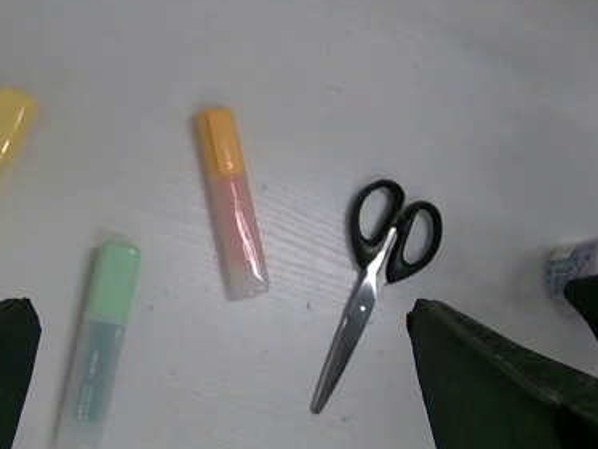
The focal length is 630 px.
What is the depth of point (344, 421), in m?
0.39
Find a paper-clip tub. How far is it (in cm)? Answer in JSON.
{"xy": [595, 264], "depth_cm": 40.6}
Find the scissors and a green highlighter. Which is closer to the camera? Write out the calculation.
Scissors: pixel (374, 280), depth ≈ 40.2 cm
Green highlighter: pixel (96, 349), depth ≈ 33.9 cm
Depths: 33.9 < 40.2
Closer: green highlighter
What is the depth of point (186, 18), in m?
0.40
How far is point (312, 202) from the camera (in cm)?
40.2
